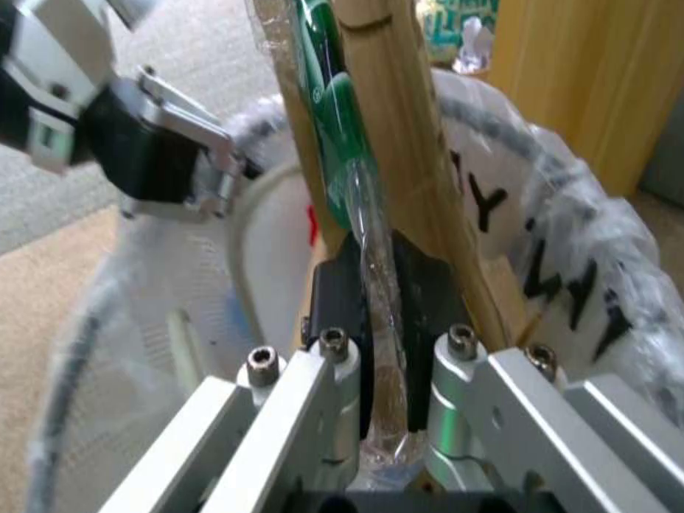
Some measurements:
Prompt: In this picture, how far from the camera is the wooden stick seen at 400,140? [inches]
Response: 5.0 inches.

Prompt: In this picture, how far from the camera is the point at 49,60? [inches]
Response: 5.2 inches.

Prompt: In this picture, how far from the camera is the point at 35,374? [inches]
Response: 20.5 inches.

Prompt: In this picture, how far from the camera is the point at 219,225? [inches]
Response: 7.2 inches.

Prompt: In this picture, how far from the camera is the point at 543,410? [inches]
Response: 2.5 inches.

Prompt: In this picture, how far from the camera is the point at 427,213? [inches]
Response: 5.4 inches.

